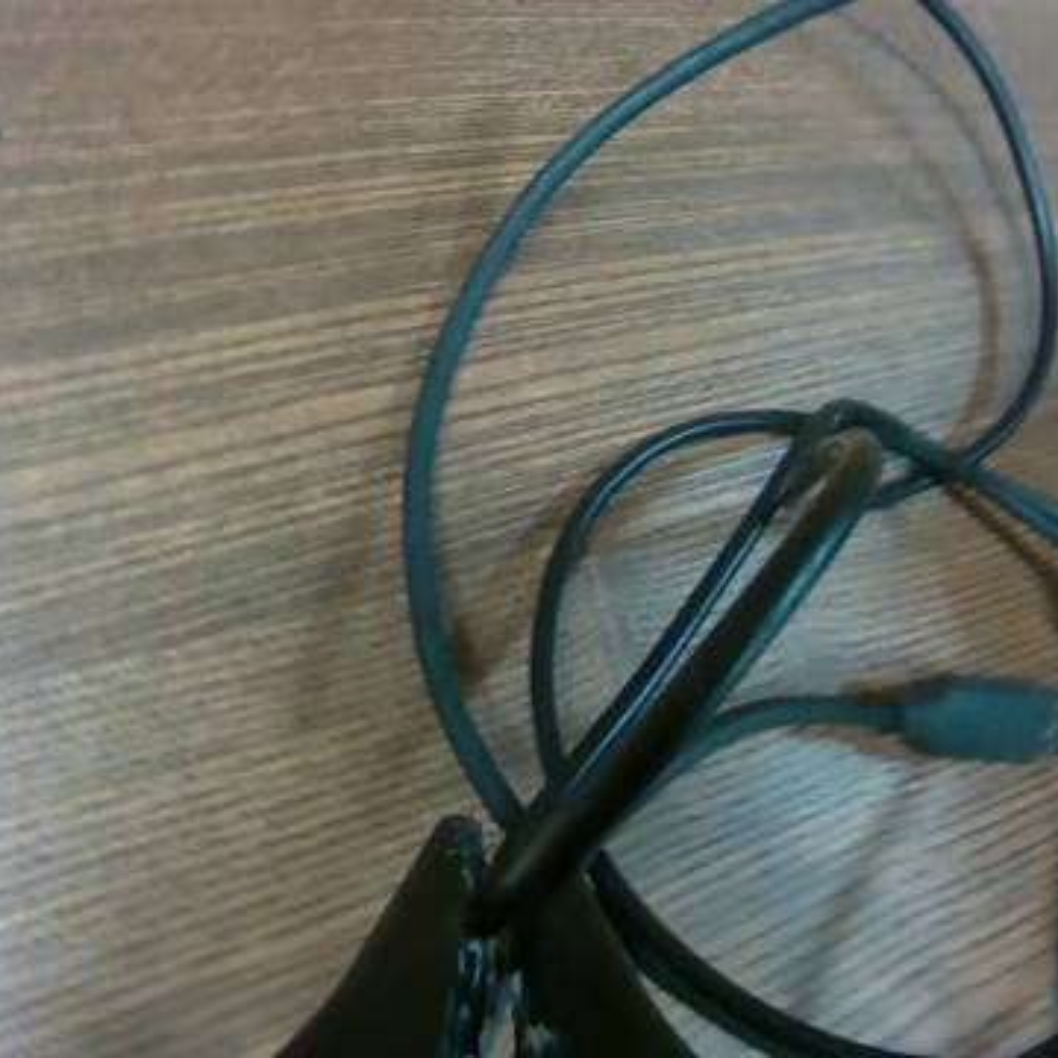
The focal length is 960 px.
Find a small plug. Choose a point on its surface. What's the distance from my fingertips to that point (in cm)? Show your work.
Where the fingertips would meet: at (498, 869), depth ≈ 9.5 cm
Small plug: at (965, 718), depth ≈ 16.3 cm
Ahead = object depth − fingertip depth = 16.3 − 9.5 = 6.8 cm
Right of the fingertips ≈ 8.0 cm
Down from the fingertips ≈ -0.2 cm
Distance = √(ahead² + right² + down²) = √(6.8² + 8.0² + (-0.2)²) = 10.5 cm
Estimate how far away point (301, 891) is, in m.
0.12
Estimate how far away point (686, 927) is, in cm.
14.2
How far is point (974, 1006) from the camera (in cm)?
15.8
